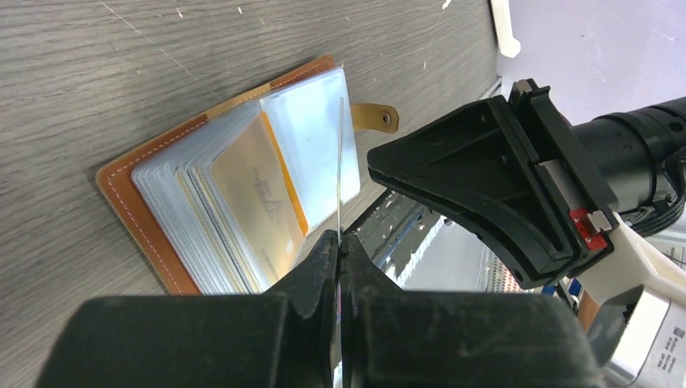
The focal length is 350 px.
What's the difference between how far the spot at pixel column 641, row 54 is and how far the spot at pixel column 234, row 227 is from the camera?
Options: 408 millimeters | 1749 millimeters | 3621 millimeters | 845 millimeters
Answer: 408 millimeters
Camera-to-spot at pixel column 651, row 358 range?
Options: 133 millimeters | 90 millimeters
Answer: 133 millimeters
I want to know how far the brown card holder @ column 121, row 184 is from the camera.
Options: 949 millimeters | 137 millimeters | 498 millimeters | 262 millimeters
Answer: 137 millimeters
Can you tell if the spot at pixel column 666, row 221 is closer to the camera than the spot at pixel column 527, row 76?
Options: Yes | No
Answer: Yes
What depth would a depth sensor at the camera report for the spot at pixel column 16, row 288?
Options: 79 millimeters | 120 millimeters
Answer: 120 millimeters
